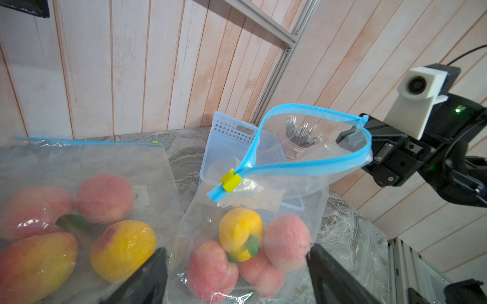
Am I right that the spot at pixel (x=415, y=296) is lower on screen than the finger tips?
yes
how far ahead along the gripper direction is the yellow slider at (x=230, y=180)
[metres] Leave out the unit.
0.067
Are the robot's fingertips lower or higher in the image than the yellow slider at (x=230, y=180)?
lower
